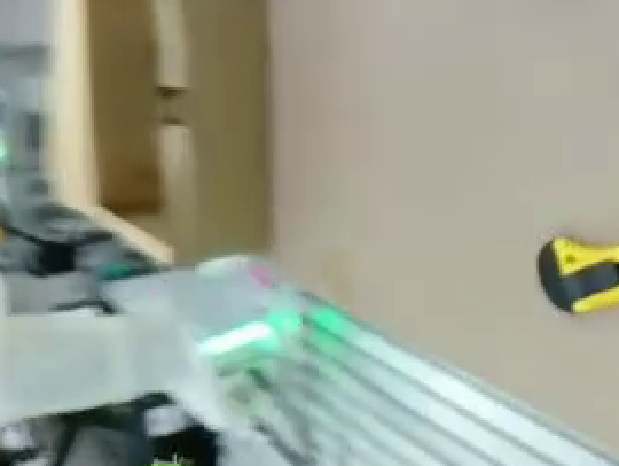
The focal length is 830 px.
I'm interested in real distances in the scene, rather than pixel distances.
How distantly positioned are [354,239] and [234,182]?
0.381 ft

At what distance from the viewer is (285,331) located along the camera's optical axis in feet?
3.064

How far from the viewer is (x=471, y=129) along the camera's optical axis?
437 millimetres

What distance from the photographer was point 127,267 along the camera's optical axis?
2683 millimetres

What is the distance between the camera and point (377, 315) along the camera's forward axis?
21.28 inches

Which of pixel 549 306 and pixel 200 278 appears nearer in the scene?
pixel 549 306

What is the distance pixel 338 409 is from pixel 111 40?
446 mm

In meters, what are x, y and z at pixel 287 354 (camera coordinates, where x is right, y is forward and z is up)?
(-0.026, 0.939, -0.137)

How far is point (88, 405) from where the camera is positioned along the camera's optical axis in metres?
0.881

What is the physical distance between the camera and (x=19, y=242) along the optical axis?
93.02 inches

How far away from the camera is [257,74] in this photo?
23.91 inches

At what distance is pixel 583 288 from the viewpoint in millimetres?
371

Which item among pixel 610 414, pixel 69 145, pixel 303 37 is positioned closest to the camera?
pixel 610 414

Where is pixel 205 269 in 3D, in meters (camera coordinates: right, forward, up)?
(-0.126, 0.995, -0.043)

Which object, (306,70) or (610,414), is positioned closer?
(610,414)

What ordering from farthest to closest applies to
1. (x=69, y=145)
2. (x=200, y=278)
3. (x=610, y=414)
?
(x=200, y=278) → (x=69, y=145) → (x=610, y=414)

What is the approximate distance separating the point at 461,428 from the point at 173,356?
355mm

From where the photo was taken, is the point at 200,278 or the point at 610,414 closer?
the point at 610,414

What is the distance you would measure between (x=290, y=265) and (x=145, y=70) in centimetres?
24.9

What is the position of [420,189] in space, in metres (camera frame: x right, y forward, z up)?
(0.064, 0.482, 0.026)

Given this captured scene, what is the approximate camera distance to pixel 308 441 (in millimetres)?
945

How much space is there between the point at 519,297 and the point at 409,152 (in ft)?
0.369

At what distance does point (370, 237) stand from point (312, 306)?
374 mm
